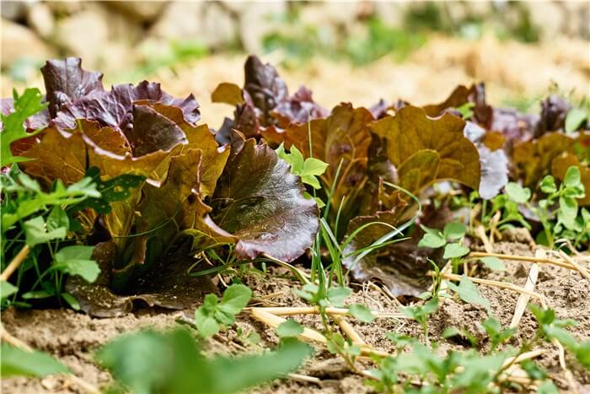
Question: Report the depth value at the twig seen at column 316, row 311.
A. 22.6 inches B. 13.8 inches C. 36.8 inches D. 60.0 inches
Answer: C. 36.8 inches

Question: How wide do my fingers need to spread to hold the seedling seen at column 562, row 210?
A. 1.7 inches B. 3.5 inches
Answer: B. 3.5 inches

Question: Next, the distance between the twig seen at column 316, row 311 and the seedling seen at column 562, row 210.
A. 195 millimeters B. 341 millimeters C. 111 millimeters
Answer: B. 341 millimeters

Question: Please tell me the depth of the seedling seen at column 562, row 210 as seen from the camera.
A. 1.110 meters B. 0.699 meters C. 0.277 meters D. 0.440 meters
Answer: A. 1.110 meters

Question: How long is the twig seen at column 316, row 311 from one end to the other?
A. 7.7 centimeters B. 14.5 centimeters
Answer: B. 14.5 centimeters

